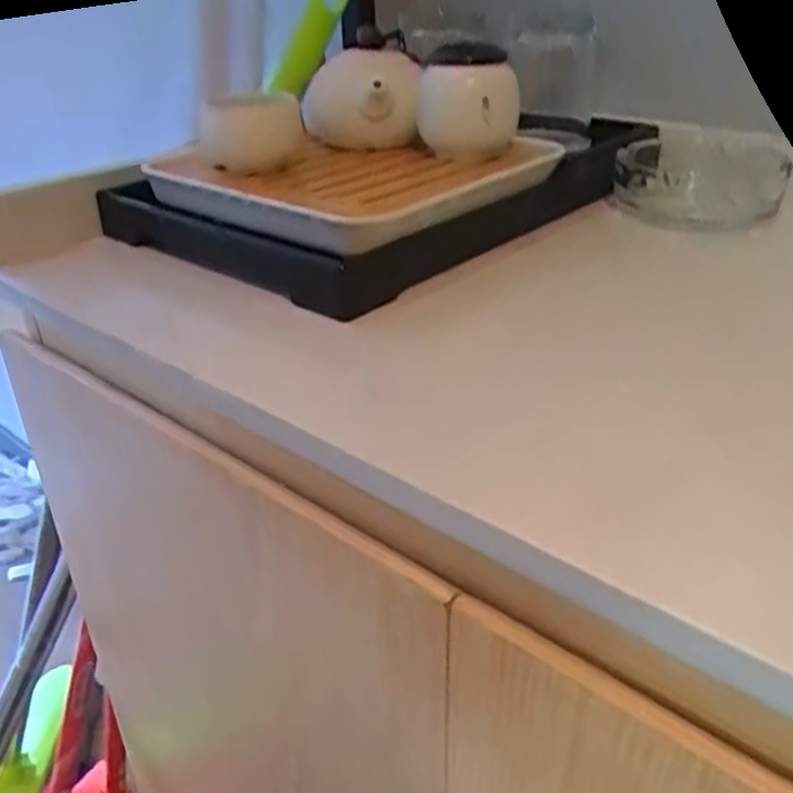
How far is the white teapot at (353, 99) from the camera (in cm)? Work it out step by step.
Edges: (301, 102), (416, 102)
Physical span ≈ 7.6 cm
Apparent span = 416 − 301 = 115 px
Focal length ≈ 780 px
Distance = focal length × physical span / apparent span = 780 × 7.6 / 115 = 51.5 cm
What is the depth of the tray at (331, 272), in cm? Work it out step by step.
Edges: (101, 231), (658, 130)
Physical span ≈ 38.6 cm
Apparent span = √((658 − 101)² + (231 − 130)²) = 566 px
Distance = focal length × physical span / apparent span = 780 × 38.6 / 566 = 53.2 cm
